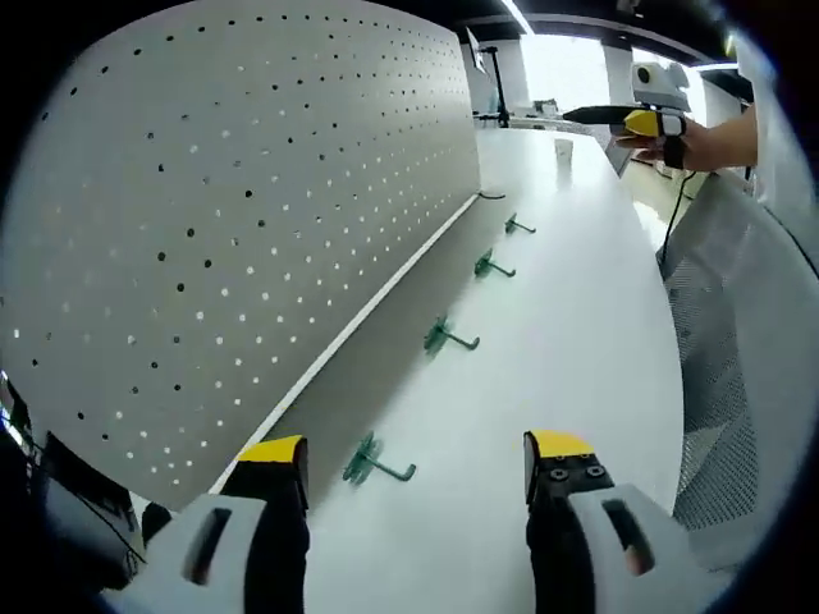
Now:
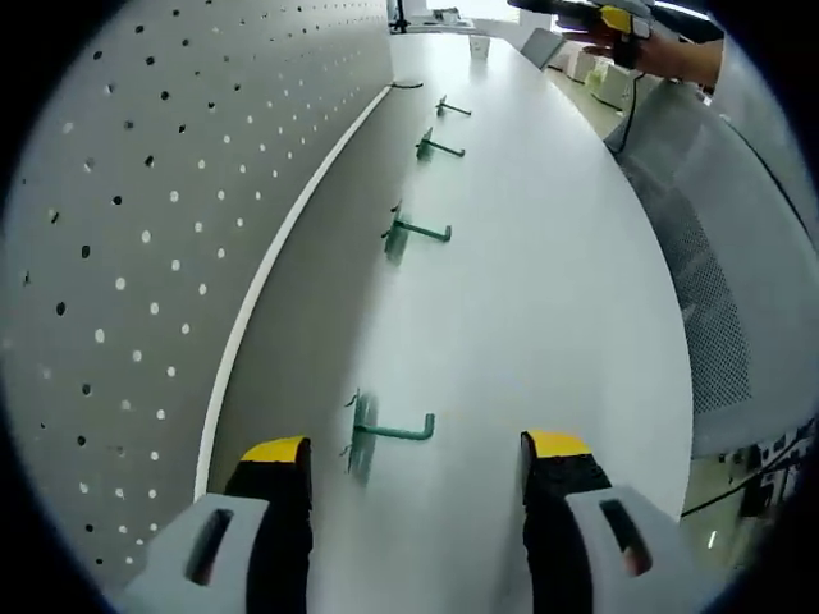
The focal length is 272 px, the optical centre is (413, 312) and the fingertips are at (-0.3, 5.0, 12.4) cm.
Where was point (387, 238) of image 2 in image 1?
[428, 339]
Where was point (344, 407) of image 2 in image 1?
[357, 443]
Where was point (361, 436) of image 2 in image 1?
[362, 463]
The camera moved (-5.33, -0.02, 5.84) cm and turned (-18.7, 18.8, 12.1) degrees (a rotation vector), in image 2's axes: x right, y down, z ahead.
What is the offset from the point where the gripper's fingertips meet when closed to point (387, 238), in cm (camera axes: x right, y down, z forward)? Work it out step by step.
Same point in image 1: (428, 339)
Lens distortion: small
Without the rotation = (428, 339) rotated by (18.7, -18.8, -12.1) degrees = (332, 254)
Parallax in x = 332 - 387 = -55 px
Pixels from centre = 332 - 413 = -81 px
Depth = (focal length * move right - pixels from centre * move ahead) / parallax = (272 * (-5.33) - (-81) * 5.84) / (-55) = (-1449.76 - (-473.04)) / (-55) = -976.72 / (-55) = 17.8 cm
Right of the camera ≈ -1.8 cm
Down from the camera ≈ -5.0 cm
Offset = (right, down, depth) - fingertips = (-1.8, -5.0, 17.8) - (-0.3, 5.0, 12.4) = (-1.5, -10.0, 5.4) cm
Between the fingers? no
